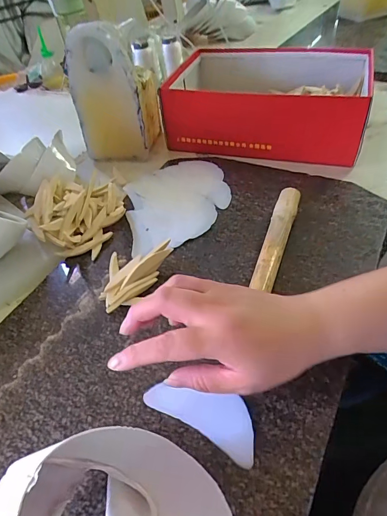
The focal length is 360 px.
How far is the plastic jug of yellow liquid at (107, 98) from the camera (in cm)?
58.4
